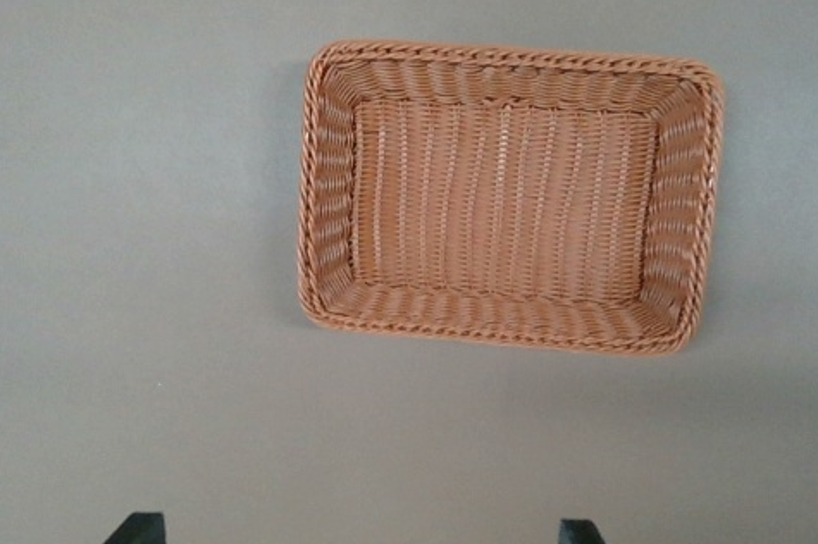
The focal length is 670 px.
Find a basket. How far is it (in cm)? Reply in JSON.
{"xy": [512, 197], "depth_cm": 61.8}
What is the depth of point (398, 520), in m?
0.673
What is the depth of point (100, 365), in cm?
67.6
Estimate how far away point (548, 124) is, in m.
0.605
